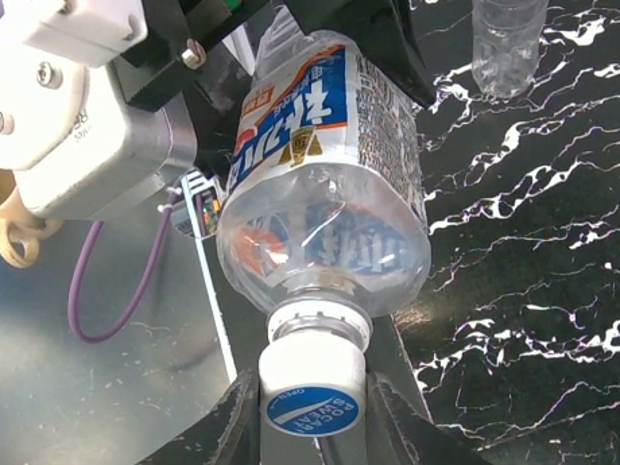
### How wide is the bottle seen at (324, 244), for grasping purposes? Give it in centimeters. Leave out the unit.
6.9

### Hey, which is nearer the camera, the bottle seen at (324, 244) or the white cap?
white cap

